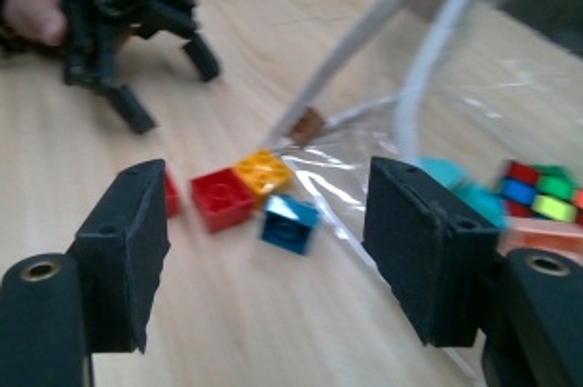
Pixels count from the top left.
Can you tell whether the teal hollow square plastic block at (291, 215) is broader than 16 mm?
yes

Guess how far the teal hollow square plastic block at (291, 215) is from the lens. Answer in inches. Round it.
9 in

